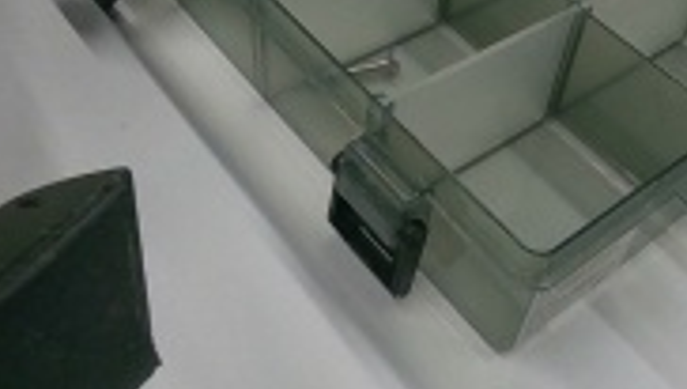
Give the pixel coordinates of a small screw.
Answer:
(375, 69)

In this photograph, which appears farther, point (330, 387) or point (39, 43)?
point (39, 43)

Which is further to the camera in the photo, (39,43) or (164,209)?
(39,43)

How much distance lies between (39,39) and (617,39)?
159 mm

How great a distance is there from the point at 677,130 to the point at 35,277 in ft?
0.516

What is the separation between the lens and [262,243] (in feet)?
0.658

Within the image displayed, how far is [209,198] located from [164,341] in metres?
0.039

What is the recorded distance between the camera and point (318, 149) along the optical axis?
0.699 ft

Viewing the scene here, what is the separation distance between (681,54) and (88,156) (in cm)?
17.6

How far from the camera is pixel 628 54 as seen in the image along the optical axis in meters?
0.189

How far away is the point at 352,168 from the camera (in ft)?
0.582

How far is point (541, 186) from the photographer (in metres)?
0.212

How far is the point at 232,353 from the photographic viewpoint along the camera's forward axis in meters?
0.183

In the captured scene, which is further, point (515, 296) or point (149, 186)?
point (149, 186)

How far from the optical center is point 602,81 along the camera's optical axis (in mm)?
201

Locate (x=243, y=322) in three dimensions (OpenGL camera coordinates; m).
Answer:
(-0.021, -0.028, -0.188)

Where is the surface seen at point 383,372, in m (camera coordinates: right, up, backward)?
(0.009, -0.038, -0.181)

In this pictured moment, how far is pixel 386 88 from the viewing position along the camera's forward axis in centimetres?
23.2
